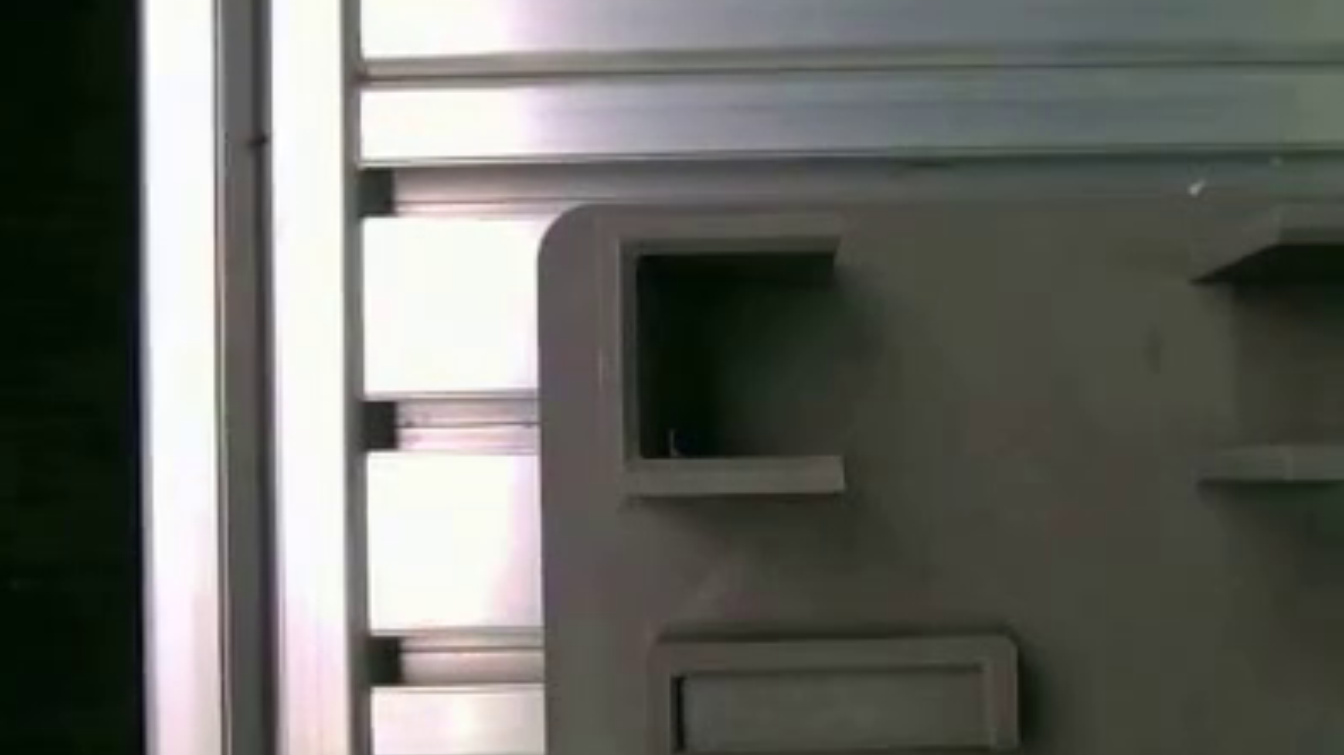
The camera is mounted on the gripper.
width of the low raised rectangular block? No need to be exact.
Approx. 18 mm

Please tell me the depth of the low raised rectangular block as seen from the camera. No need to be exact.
Approx. 212 mm

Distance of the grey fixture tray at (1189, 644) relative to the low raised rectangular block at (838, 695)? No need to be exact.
Approx. 60 mm

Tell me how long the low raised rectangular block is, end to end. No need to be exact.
Approx. 55 mm

